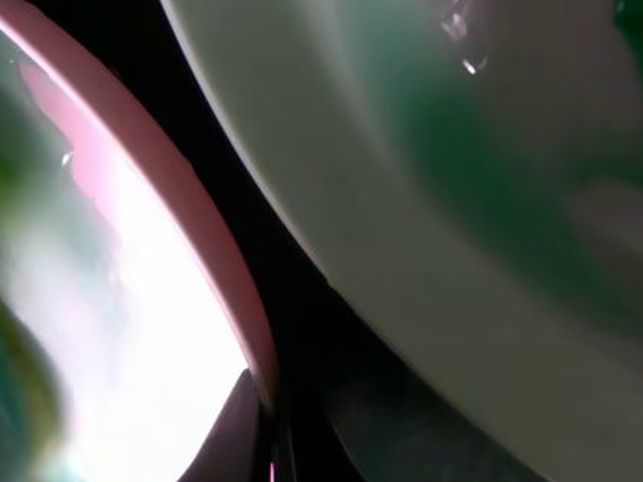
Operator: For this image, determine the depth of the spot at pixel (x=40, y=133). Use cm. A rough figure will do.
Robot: 9 centimeters
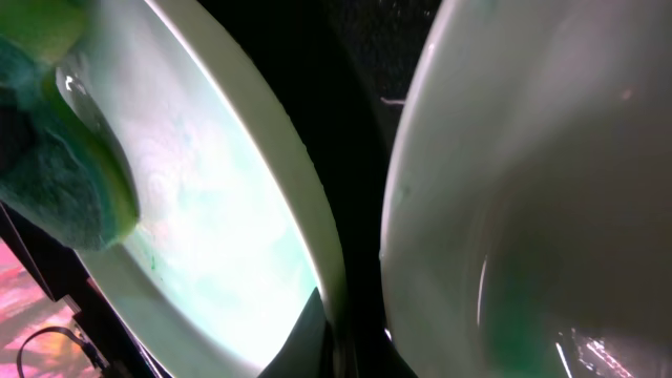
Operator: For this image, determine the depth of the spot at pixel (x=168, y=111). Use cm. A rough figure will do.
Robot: 11 centimeters
